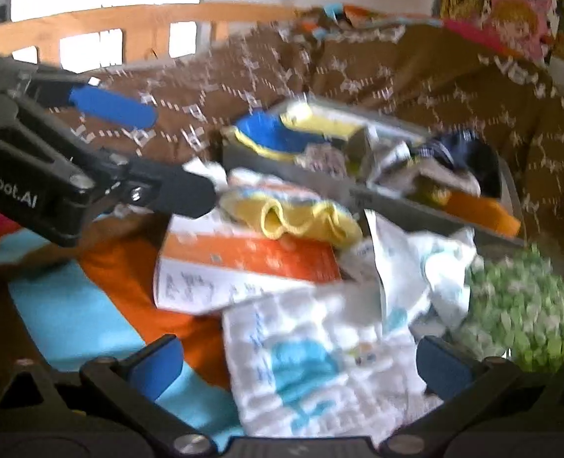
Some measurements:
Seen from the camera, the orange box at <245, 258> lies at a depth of 25 centimeters.
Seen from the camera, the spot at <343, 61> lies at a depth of 68 centimeters.
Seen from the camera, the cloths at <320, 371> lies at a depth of 21 centimeters.
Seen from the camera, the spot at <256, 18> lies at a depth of 90 centimeters.
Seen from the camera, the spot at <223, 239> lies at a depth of 26 centimeters.
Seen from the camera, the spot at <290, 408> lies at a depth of 18 centimeters.
